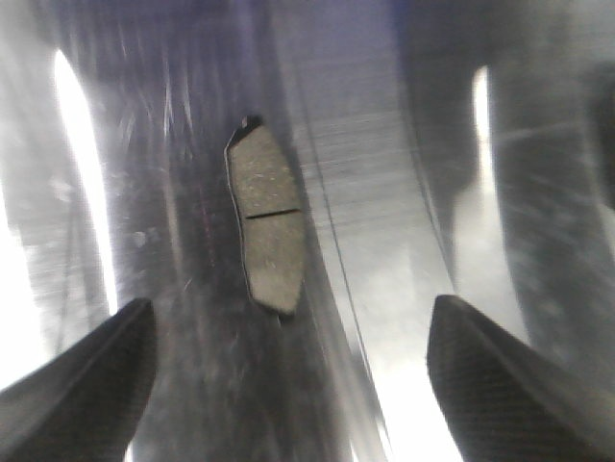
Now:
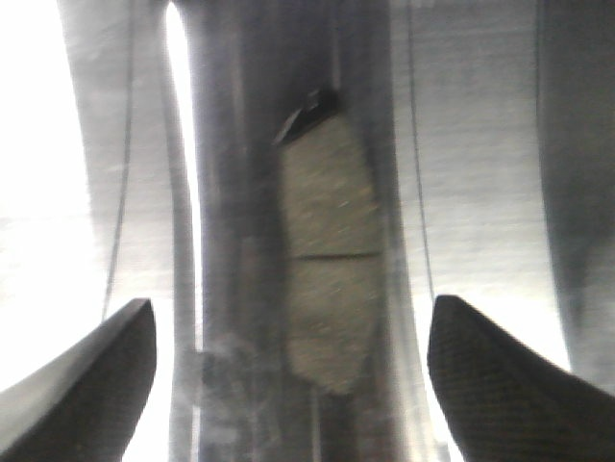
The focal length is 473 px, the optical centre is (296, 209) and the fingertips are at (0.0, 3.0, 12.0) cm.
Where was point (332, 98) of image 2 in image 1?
[255, 119]
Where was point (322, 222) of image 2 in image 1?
[260, 192]
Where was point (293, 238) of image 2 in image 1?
[244, 204]
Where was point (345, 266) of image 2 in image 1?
[279, 219]
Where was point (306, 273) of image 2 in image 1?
[254, 227]
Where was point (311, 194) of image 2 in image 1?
[251, 174]
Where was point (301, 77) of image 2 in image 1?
[235, 109]
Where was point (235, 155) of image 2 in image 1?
[199, 160]
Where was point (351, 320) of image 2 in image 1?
[288, 256]
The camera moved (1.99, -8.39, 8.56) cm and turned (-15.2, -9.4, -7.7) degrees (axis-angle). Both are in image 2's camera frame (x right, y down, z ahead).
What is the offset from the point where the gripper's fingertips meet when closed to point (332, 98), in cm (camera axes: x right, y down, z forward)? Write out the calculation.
Same point in image 1: (255, 119)
Lens distortion: small
Without the rotation = (255, 119) rotated by (15.2, 9.4, 7.7) degrees = (356, -21)
Disparity in y = -21 - 98 = -119 px
Pixels from centre = -21 - 209 = -230 px
Depth = (focal length × move down - pixels from centre × move ahead) / disparity = (473 × (-8.39) - (-230) × 8.56) / (-119) = (-3968.47 - (-1968.8)) / (-119) = -1999.67 / (-119) = 16.8 cm
Right of the camera = (x - centre x) × depth / focal length = (332 - 296) × 16.8 / 473 = 1.3 cm
Down from the camera = (y - centre y) × depth / focal length = (98 - 209) × 16.8 / 473 = -3.9 cm
Offset = (right, down, depth) - fingertips = (1.3, -3.9, 16.8) - (0.0, 3.0, 12.0) = (1.3, -6.9, 4.8) cm
Would closing now pinch that exact spot? no
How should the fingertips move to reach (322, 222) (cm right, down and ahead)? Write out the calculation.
Same point in image 1: (260, 192)
Lens distortion: small
Without the rotation = (260, 192) rotated by (15.2, 9.4, 7.7) degrees = (350, 62)
Disparity in y = 62 - 222 = -160 px
Pixels from centre = 62 - 209 = -147 px
Depth = (focal length × move down - pixels from centre × move ahead) / disparity = (473 × (-8.39) - (-147) × 8.56) / (-160) = (-3968.47 - (-1258.32)) / (-160) = -2710.15 / (-160) = 16.9 cm
Right of the camera = (x - centre x) × depth / focal length = (322 - 296) × 16.9 / 473 = 0.9 cm
Down from the camera = (y - centre y) × depth / focal length = (222 - 209) × 16.9 / 473 = 0.5 cm
Offset = (right, down, depth) - fingertips = (0.9, 0.5, 16.9) - (0.0, 3.0, 12.0) = (0.9, -2.5, 4.9) cm
Would closing now pinch that exact spot? no
